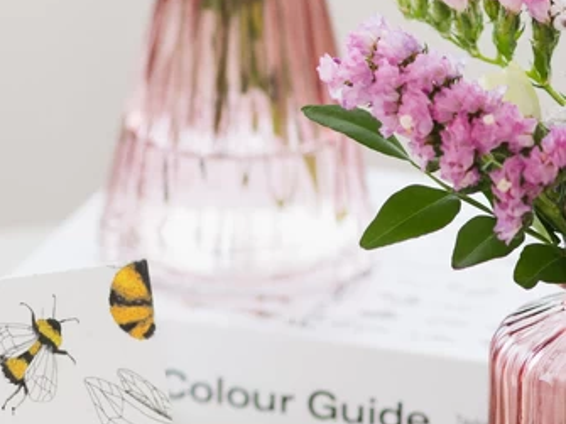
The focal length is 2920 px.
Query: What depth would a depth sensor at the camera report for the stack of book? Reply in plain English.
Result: In camera coordinates, the stack of book has a depth of 954 mm.
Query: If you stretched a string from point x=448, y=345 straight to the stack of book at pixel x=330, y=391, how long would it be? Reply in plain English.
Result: Between point x=448, y=345 and the stack of book at pixel x=330, y=391, the distance is 42 mm.
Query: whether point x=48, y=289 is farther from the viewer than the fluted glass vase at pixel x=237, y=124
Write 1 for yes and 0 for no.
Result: 0
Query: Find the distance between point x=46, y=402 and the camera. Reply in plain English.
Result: The camera is separated from point x=46, y=402 by 845 mm.
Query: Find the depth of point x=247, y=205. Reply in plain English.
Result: Measured from the camera, point x=247, y=205 is 1024 mm away.
